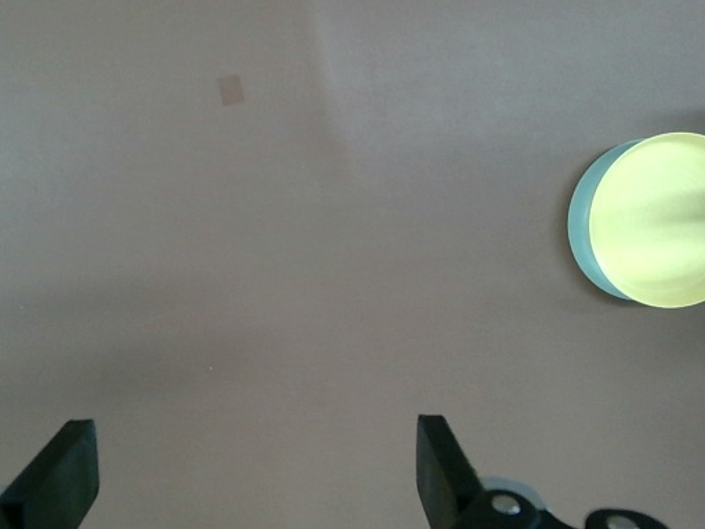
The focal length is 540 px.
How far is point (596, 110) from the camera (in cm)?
58.5
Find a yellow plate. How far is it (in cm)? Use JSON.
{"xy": [662, 210], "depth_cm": 58.1}
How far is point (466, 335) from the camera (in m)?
0.607
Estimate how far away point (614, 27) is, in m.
0.576
